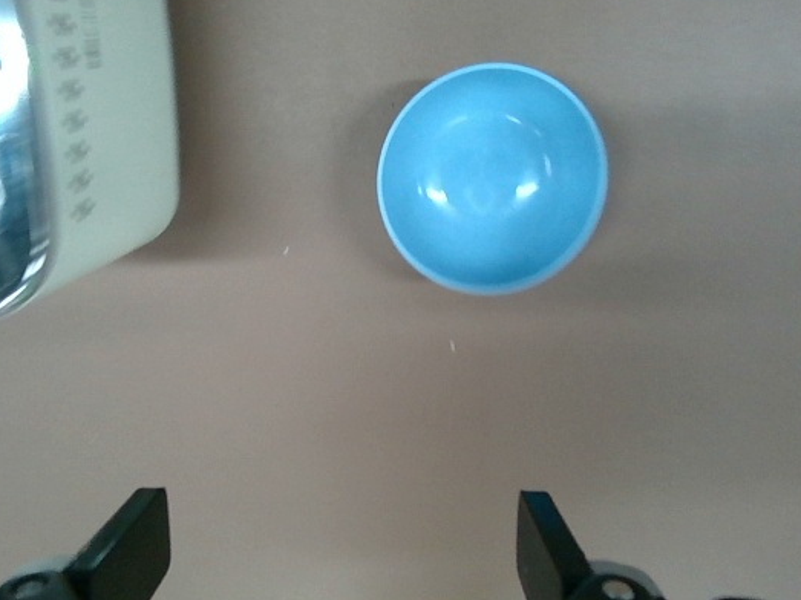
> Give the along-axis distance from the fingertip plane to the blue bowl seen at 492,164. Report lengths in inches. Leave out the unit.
9.2
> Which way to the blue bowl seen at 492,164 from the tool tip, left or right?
right
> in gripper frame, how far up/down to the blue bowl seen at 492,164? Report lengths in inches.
up 5.2
